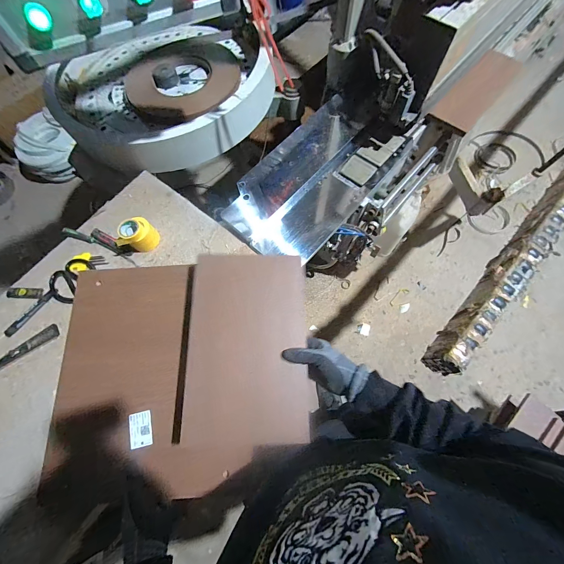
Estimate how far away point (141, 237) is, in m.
0.61
